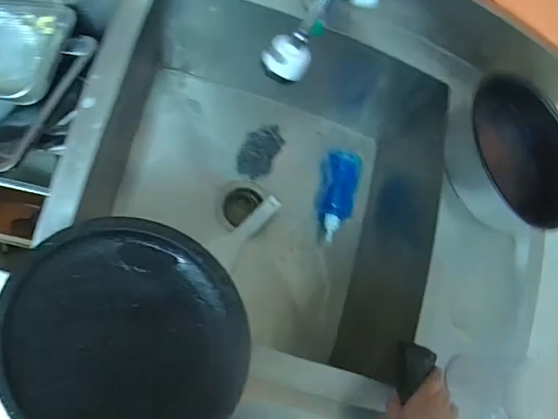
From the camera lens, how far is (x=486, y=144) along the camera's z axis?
69.2 cm

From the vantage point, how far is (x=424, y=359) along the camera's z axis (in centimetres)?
58.6

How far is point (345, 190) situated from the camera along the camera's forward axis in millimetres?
949

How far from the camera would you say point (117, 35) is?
24.67 inches

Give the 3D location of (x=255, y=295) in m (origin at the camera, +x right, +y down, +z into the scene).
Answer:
(-0.047, 0.170, 0.941)

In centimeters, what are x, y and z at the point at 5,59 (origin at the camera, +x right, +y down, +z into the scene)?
(-47.8, -30.8, 75.3)

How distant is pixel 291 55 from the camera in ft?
1.792

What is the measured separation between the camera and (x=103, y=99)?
0.605 metres

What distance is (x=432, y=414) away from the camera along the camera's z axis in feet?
1.776

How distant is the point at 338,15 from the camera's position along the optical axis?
747 millimetres

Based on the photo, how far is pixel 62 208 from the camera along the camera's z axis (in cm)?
56.0

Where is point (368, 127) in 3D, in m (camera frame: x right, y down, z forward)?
(0.194, -0.175, 0.986)
